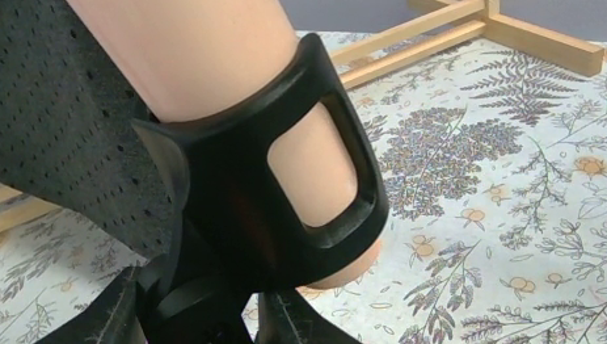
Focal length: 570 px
Answer this for the image: the spot at pixel [296, 244] closer to the camera than the spot at pixel [50, 7]?
A. Yes
B. No
Answer: A
How far does the spot at pixel [430, 156] lie from the point of view of this shot?
A. 27 cm
B. 47 cm
Answer: B
Can you tell how far the spot at pixel [294, 166] is from the camera?
A. 10 cm
B. 4 cm
C. 17 cm
D. 6 cm
Answer: A
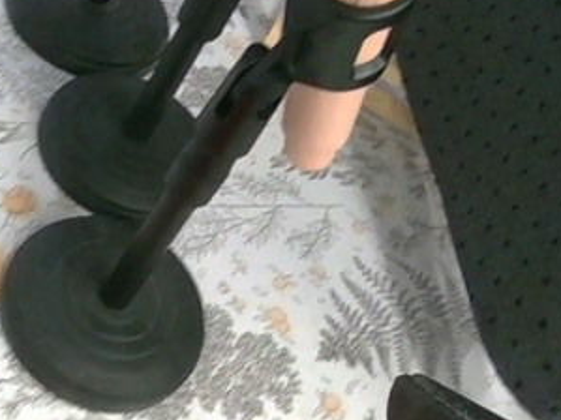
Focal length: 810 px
Answer this for the image: the spot at pixel [434, 218] closer to the camera than the spot at pixel [471, 276]?
A. Yes
B. No
Answer: B
How far does the spot at pixel [441, 135] lie from the point of view of this shot?
A. 58 cm
B. 97 cm
C. 34 cm
D. 164 cm
Answer: A
Can you tell how far the spot at pixel [308, 360] is from the camera?
A. 48 cm
B. 89 cm
Answer: A
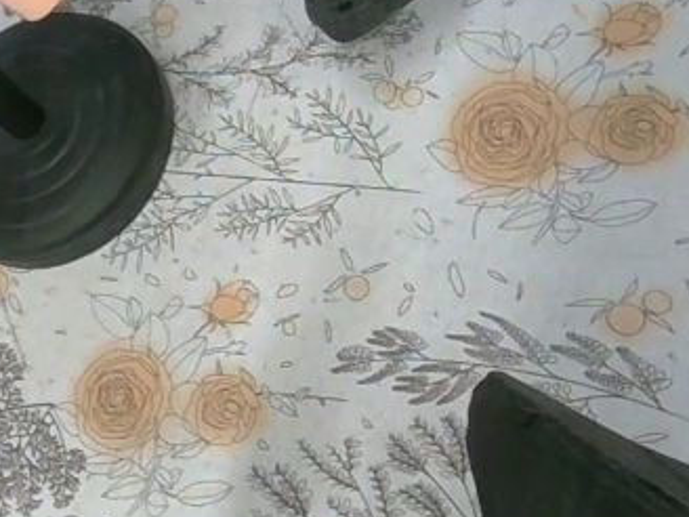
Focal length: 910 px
Answer this for the image: the spot at pixel [66, 22] closer to the camera than the spot at pixel [595, 442]?
A. Yes
B. No
Answer: B
How far does the spot at pixel [498, 225] lie from the point of view of this shot?
A. 12 cm
B. 53 cm
C. 20 cm
D. 33 cm
Answer: D
Can you tell how far the spot at pixel [347, 131] is from the camera?
A. 25 cm
B. 35 cm
Answer: B
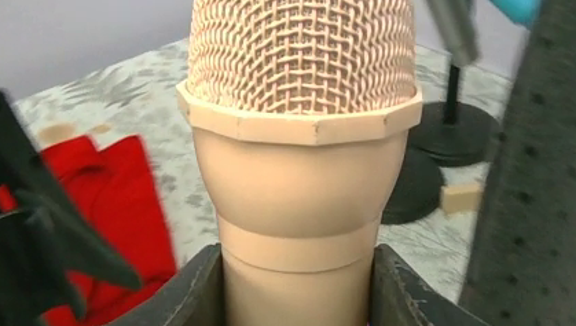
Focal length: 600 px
Answer this for the image: the spot at pixel [363, 251] closer to the camera than the spot at pixel [114, 223]?
A. Yes
B. No
Answer: A
How far does the spot at pixel [50, 284] lie from the point of view of this shot?
A. 12 cm
B. 17 cm
C. 36 cm
D. 24 cm
Answer: D
Can you tell how far the spot at pixel [468, 19] is from the camera?
A. 49 cm
B. 79 cm
Answer: A
